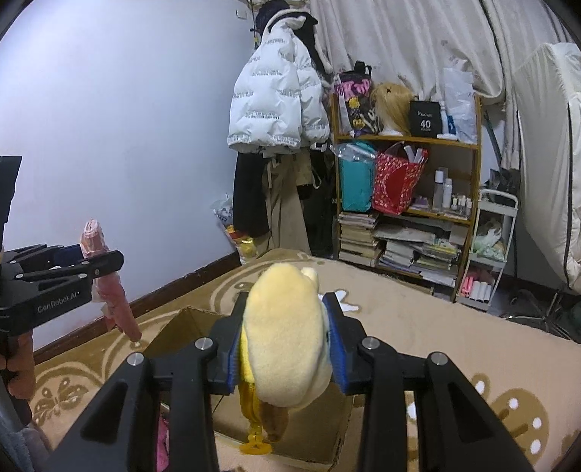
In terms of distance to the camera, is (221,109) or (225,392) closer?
(225,392)

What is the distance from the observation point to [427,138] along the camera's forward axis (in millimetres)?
786

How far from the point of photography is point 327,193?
125.0 centimetres

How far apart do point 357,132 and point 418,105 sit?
322mm

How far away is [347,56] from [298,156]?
0.661 meters

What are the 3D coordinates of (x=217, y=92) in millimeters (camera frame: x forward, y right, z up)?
(1123, -419, 834)

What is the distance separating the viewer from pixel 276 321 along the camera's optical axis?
81 millimetres

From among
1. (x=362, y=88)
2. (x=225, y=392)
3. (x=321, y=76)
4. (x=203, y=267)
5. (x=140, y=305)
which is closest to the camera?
(x=225, y=392)

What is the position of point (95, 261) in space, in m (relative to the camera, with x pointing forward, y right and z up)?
(0.144, -0.162, -0.020)

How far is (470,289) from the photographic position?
2.781 ft

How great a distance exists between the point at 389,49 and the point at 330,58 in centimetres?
33.6

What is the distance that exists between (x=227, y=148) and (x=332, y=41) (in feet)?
2.924

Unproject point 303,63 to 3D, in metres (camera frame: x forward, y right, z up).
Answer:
(0.863, 0.064, 0.796)

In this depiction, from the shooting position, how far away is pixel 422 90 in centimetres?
80.5

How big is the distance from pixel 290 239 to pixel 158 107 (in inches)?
39.95

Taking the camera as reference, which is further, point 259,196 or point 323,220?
point 323,220

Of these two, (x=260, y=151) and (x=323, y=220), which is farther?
(x=323, y=220)

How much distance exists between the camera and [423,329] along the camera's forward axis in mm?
354

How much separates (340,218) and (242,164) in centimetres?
56.1

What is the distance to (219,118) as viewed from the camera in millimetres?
1180

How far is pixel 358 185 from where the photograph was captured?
3.308 ft

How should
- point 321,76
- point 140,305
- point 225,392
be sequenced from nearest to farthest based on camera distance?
point 225,392
point 321,76
point 140,305

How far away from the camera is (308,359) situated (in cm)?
7.5
